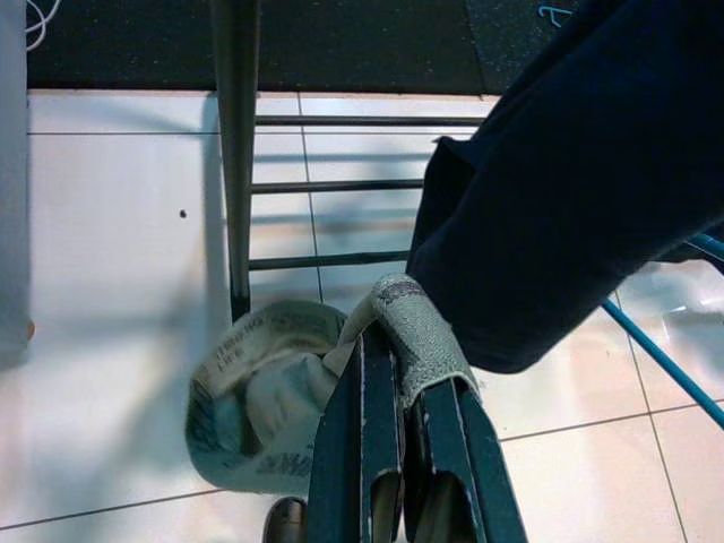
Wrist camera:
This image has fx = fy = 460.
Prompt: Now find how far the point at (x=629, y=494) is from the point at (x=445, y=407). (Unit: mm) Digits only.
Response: 856

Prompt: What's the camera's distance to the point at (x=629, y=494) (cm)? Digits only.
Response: 73.4

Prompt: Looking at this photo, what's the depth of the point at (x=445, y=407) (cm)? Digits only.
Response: 7.4

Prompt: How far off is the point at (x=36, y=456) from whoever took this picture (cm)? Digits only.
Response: 56.4

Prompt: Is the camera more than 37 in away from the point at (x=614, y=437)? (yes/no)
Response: No

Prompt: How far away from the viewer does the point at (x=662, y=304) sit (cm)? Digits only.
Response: 86.6

